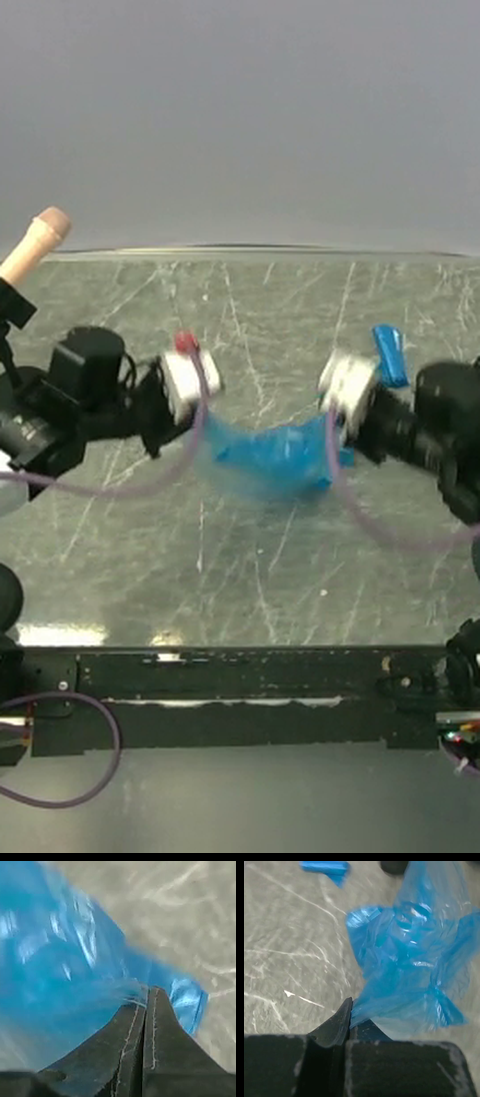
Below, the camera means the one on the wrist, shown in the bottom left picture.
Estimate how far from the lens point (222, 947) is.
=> 43.4 centimeters
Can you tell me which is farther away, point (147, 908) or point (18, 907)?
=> point (147, 908)
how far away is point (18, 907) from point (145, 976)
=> 12.9 centimeters
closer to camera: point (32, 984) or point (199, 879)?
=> point (32, 984)
